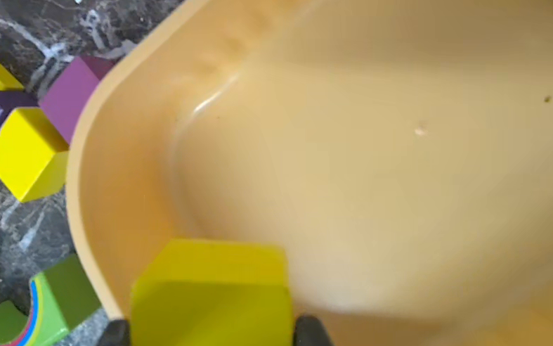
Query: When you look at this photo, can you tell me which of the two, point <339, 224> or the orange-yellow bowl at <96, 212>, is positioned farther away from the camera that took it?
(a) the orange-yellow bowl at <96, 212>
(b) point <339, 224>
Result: (b)
